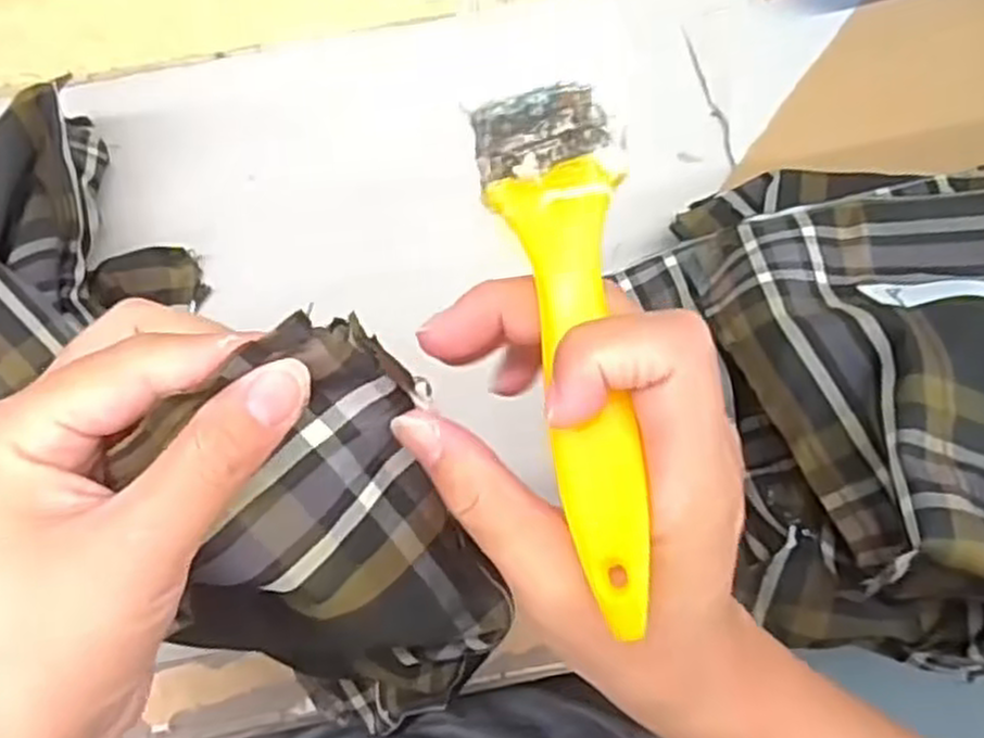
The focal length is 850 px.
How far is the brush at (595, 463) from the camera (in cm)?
20.5
